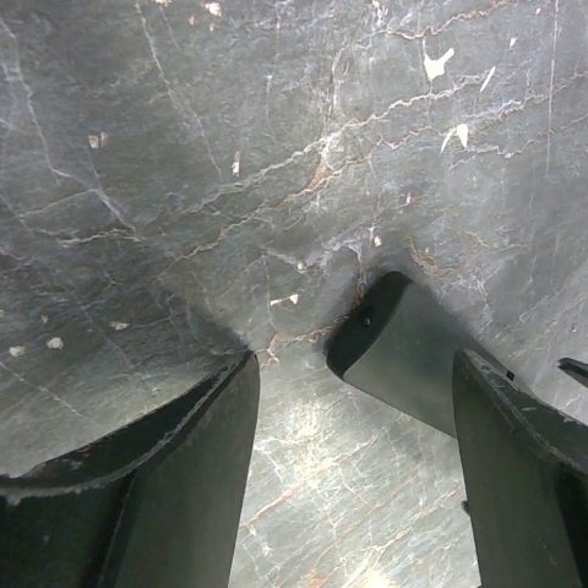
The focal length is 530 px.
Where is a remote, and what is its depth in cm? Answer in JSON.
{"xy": [402, 355], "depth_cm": 17.2}
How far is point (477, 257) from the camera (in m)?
0.196
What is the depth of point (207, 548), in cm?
9.9
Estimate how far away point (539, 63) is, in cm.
16.9
